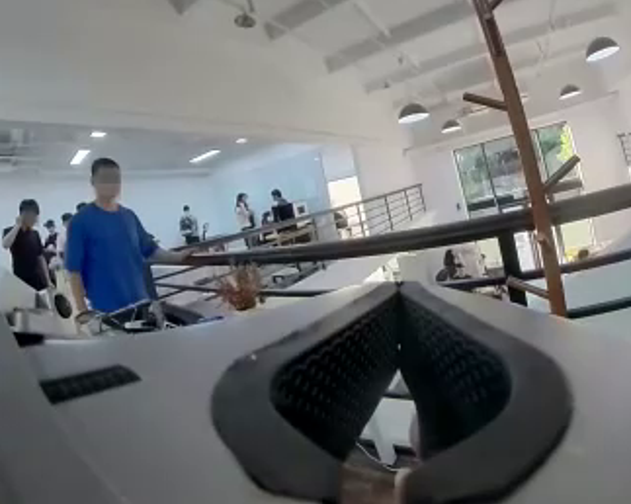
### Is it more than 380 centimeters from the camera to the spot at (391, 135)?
Yes.

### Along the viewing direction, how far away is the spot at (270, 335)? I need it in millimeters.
84 millimeters.

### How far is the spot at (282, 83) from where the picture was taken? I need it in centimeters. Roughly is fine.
404 centimeters.

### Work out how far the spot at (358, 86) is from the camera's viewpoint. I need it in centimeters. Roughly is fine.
500 centimeters.

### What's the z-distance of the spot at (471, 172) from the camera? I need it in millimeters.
6136 millimeters.

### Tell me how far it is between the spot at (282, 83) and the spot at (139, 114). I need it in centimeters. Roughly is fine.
216 centimeters.

